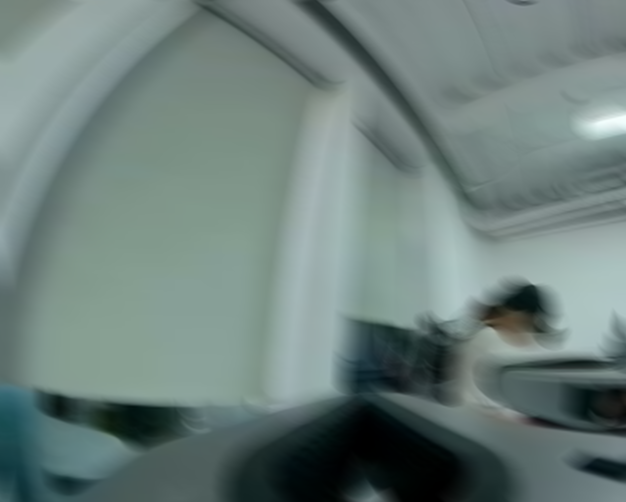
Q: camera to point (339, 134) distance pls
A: approximately 0.933 m
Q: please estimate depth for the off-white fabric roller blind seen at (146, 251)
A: approximately 0.585 m
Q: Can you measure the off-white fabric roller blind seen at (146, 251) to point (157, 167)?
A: approximately 0.242 m
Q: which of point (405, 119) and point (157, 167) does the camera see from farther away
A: point (405, 119)
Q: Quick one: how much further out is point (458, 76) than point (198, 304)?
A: approximately 0.550 m
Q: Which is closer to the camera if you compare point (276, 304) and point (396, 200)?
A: point (276, 304)
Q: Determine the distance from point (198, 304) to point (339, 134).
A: approximately 0.804 m
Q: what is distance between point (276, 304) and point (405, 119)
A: approximately 1.350 m
